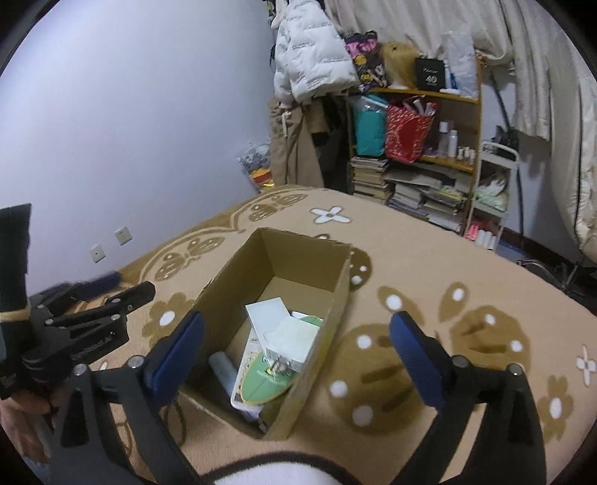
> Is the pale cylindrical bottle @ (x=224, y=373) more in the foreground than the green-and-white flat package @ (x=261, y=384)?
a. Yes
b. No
b
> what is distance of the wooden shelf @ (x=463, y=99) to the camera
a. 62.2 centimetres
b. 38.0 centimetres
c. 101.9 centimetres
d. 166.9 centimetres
a
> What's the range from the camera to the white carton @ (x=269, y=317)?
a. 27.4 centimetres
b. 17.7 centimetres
a
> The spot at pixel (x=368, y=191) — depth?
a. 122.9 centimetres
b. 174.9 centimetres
a
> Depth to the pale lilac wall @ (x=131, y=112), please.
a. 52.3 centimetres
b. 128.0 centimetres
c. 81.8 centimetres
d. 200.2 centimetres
c
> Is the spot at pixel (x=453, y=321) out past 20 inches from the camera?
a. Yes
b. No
b
